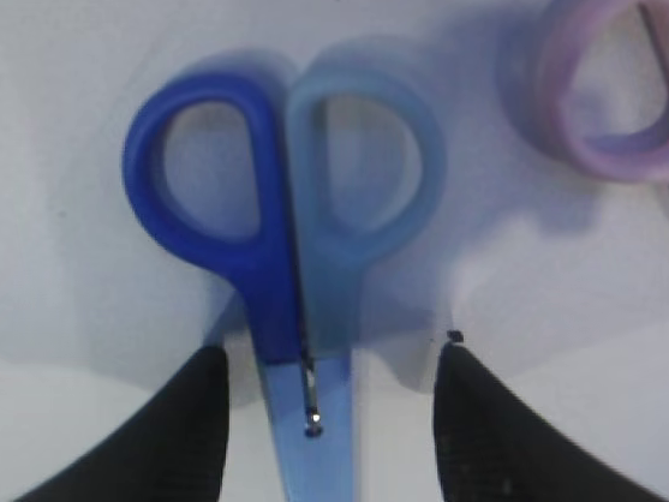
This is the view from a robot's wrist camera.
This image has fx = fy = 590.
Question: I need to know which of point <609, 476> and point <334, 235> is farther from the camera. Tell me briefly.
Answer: My answer is point <334, 235>.

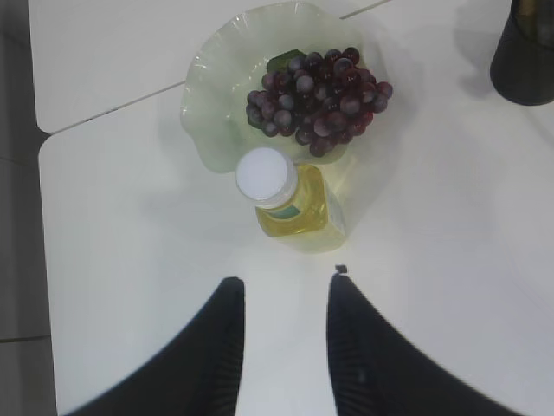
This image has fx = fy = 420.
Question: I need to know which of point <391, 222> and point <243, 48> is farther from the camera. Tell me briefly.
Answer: My answer is point <243, 48>.

